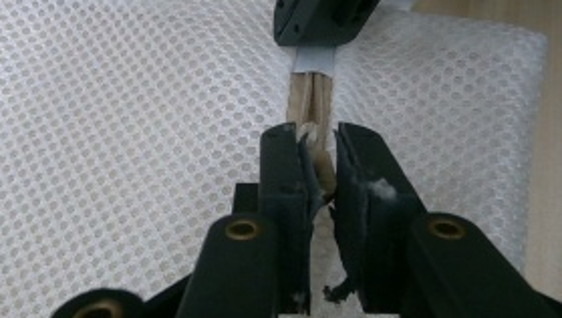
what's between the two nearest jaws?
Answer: A beige zipper-like strip is between them.
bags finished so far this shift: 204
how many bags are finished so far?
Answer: 204 bags
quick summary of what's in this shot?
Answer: Two worn dark gripper jaws are around a beige zipper-like strip on white mesh fabric, with another dark tool part at the top over a pale tab.
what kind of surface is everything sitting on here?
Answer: It looks like a light wood-coloured surface.
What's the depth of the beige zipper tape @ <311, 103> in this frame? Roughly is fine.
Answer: Somewhere near 14 cm.
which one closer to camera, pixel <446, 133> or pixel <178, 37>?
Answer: pixel <446, 133>
